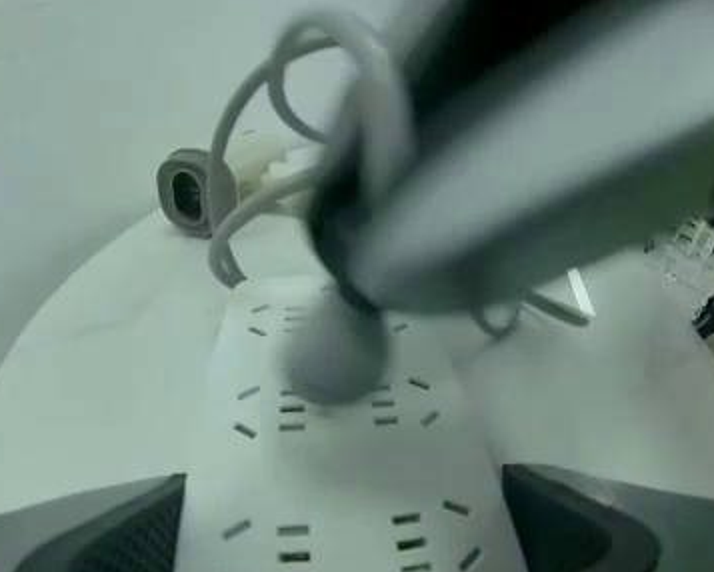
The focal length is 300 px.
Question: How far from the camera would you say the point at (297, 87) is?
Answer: 49.7 cm

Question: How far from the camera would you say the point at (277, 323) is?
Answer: 12.4 cm

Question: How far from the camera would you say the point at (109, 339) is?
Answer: 14.4 cm

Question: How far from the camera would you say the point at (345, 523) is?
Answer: 6.9 cm

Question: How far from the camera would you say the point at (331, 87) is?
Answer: 61.3 cm

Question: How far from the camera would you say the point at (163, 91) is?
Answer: 26.5 cm

